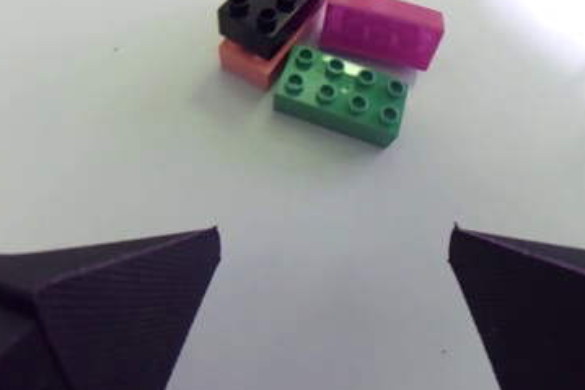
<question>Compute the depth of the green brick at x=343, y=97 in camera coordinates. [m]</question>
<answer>0.183 metres</answer>
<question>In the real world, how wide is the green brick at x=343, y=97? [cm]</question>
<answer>3.4 centimetres</answer>
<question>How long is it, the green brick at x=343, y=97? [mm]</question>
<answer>62 millimetres</answer>
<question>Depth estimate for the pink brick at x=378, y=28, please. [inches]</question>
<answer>7.5 inches</answer>
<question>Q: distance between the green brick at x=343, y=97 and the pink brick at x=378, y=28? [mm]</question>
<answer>43 millimetres</answer>
